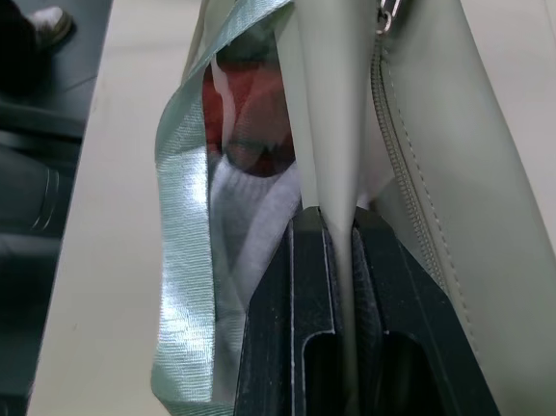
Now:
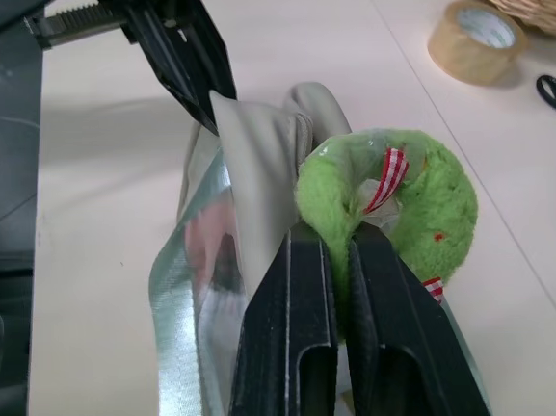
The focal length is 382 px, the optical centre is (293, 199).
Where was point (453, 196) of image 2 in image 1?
moved
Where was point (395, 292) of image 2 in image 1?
on the gripper
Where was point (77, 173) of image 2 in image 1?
[145, 44]
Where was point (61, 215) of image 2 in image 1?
[121, 84]
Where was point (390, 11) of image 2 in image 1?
out of view
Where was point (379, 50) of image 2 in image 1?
out of view
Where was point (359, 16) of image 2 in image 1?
out of view
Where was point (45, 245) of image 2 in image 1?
[100, 111]
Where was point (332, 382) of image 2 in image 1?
on the gripper
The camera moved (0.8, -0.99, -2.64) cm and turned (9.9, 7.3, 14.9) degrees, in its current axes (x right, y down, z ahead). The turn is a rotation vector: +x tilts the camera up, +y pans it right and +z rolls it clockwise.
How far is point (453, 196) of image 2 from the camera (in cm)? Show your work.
Same point in image 1: it moved, so can't triangulate
Estimated depth ≈ 10.0 cm
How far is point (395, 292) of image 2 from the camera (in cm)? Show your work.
Same point in image 1: it moves with the camera, so can't triangulate
Estimated depth ≈ 6.6 cm
